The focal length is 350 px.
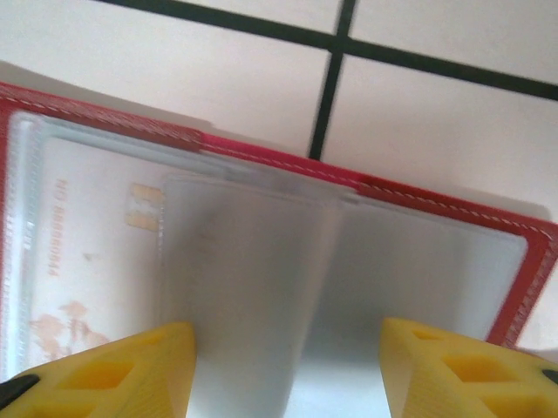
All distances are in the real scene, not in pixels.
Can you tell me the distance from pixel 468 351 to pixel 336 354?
0.129 ft

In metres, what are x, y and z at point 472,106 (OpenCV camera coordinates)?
(0.051, -0.028, 0.089)

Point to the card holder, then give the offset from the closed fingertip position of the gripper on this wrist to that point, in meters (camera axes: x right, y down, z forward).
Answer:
[260,184], offset (-0.007, -0.042, -0.007)

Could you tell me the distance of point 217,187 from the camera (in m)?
0.086

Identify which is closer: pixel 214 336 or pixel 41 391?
pixel 41 391

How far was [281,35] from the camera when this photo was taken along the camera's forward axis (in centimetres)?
8.5

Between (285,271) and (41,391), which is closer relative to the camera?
(41,391)

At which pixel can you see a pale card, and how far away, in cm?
[86, 253], 9.0 cm

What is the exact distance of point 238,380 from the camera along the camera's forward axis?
100mm

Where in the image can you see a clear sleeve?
(254, 262)

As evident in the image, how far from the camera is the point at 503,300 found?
0.319 ft

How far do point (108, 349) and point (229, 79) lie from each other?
7.0cm

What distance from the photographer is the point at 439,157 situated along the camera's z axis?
0.092 m

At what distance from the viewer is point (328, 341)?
0.099m

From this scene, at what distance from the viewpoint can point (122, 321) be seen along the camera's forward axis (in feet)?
0.313

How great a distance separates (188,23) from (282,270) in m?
0.066

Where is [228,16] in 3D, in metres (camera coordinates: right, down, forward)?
(-0.012, -0.048, 0.083)

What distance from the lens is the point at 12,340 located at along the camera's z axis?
0.324 ft

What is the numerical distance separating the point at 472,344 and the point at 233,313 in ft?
0.189

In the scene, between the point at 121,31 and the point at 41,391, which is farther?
the point at 121,31
